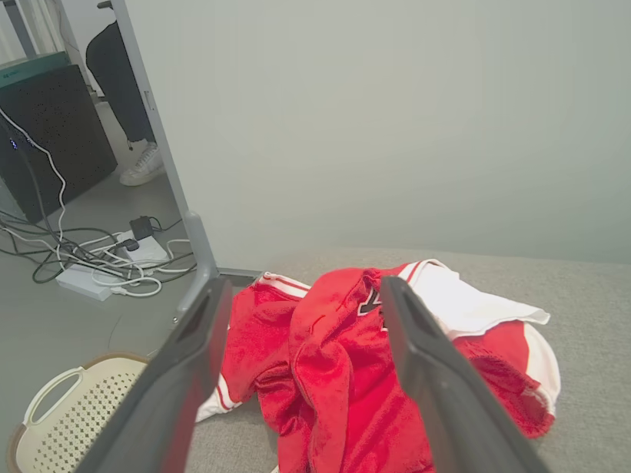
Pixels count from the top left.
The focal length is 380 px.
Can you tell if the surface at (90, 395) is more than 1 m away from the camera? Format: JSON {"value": false}
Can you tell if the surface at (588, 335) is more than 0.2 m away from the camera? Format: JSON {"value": true}
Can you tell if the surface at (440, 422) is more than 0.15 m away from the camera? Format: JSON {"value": false}
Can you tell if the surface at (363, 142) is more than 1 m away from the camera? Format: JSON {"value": false}
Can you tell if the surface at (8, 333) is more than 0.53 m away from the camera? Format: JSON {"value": true}
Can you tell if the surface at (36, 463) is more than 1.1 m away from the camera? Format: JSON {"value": false}
